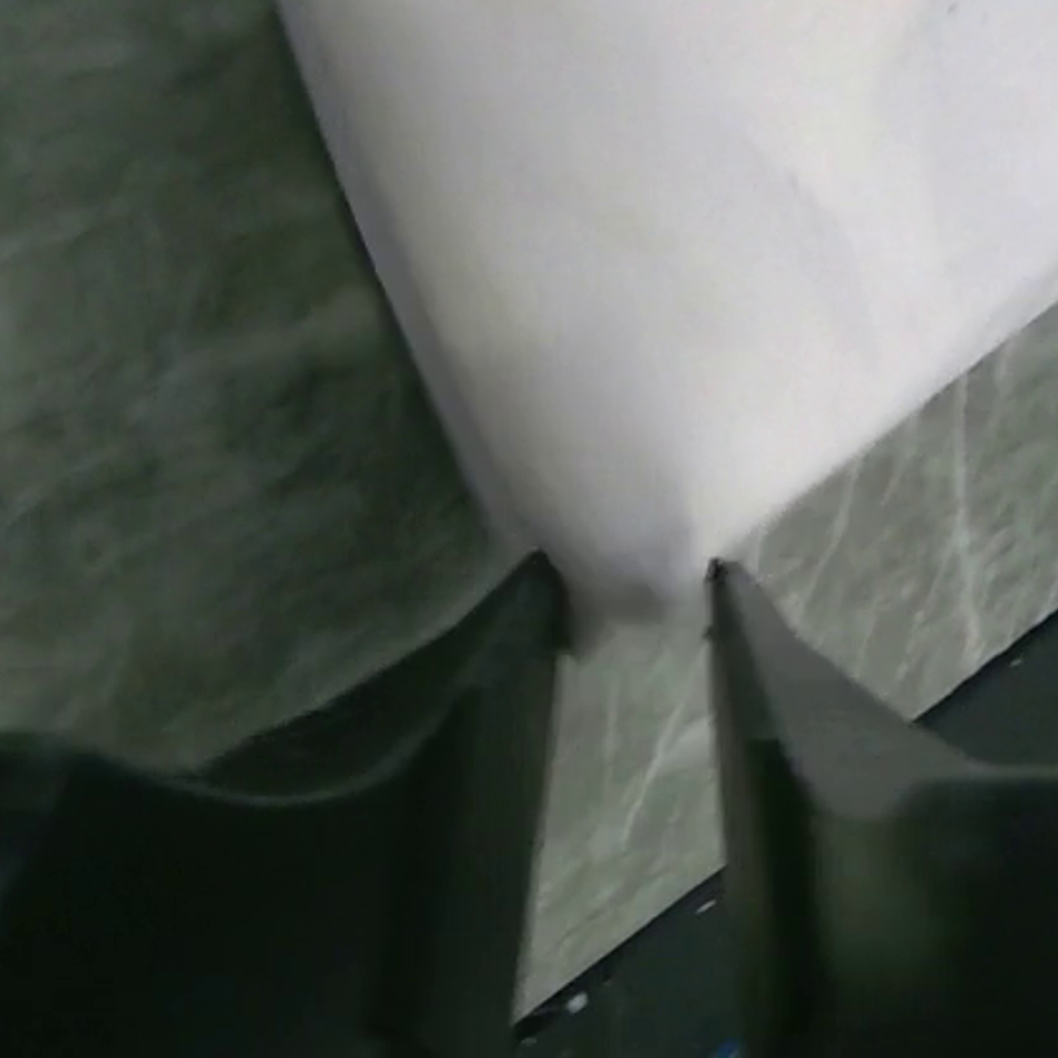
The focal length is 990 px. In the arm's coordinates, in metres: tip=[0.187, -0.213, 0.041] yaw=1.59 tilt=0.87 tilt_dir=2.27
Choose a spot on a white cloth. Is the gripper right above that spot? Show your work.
White cloth: pixel (724, 139)
Going straight down, the gripper lands at: (577, 544)
Offset right in the image ≈ 0.036 m
Offset up in the image ≈ 0.061 m
Image right, in the arm's axes = (cos(yaw), sin(yaw)) = (cos(1.59), sin(1.59)) = (-0.019, 1.000)
Image up, in the arm's axes = (-sin(yaw), cos(yaw)) = (-1.000, -0.019)
Move = offset right × image right + offset up × image up = 0.036 × (-0.019, 1.000) + 0.061 × (-1.000, -0.019) = (-0.062, 0.035) m
Goal = tip + move = (0.187, -0.213) + (-0.062, 0.035) = (0.125, -0.178) m
Distance to move = √((-0.062)² + 0.035²) = 0.071 m
Lined up (within 0.02 m)? 0.071 ≥ 0.02, so no
